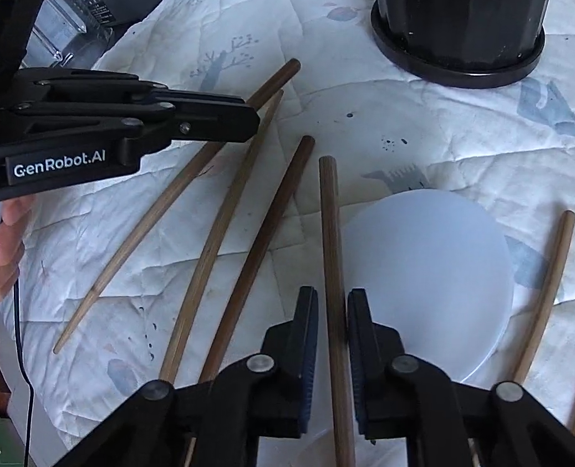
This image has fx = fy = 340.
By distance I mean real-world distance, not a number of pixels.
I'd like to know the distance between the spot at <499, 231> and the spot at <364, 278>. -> 2.1 inches
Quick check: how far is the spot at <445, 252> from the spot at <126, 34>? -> 15.1 inches
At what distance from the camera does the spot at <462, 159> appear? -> 5.7 inches
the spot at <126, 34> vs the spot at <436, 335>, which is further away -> the spot at <126, 34>
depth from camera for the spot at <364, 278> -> 4.9 inches
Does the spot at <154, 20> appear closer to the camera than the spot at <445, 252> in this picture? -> no
